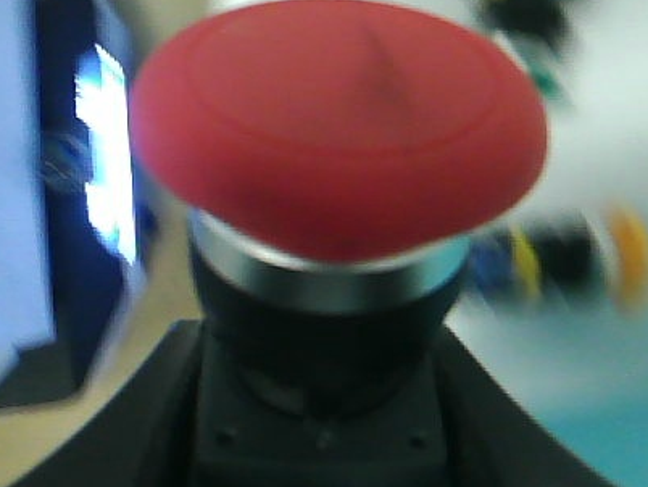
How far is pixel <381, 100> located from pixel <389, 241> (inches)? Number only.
0.6
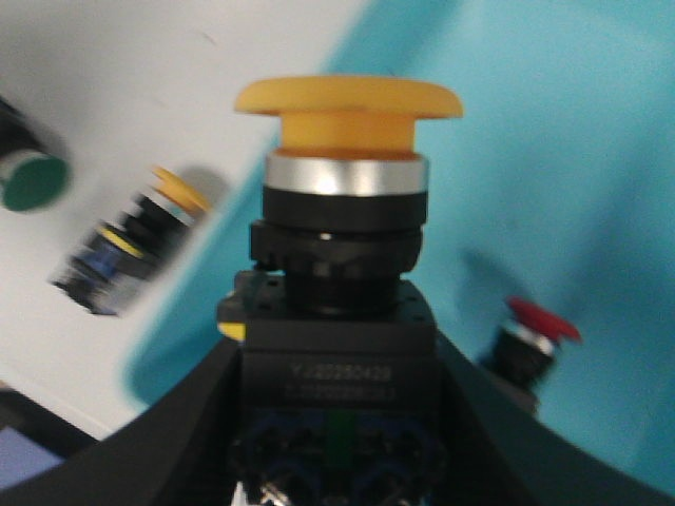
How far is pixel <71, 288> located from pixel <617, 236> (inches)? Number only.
11.6
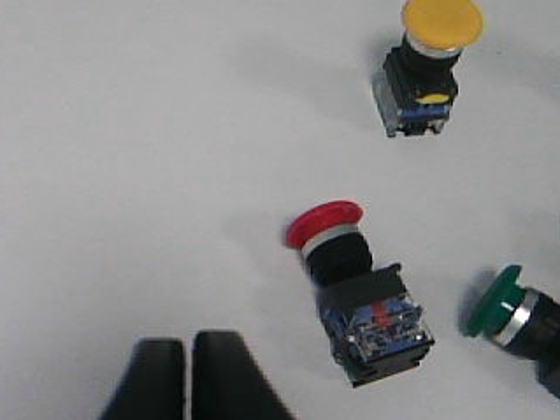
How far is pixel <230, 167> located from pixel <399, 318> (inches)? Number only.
4.9
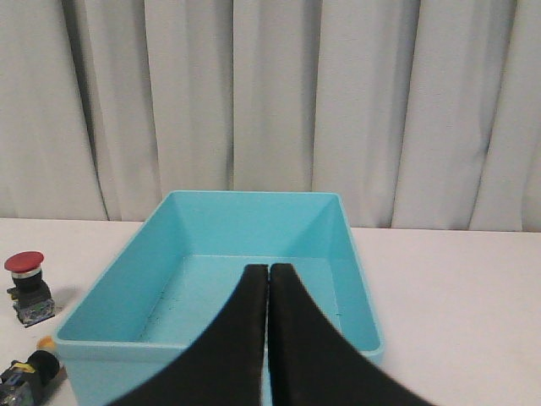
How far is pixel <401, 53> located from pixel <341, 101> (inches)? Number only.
4.0
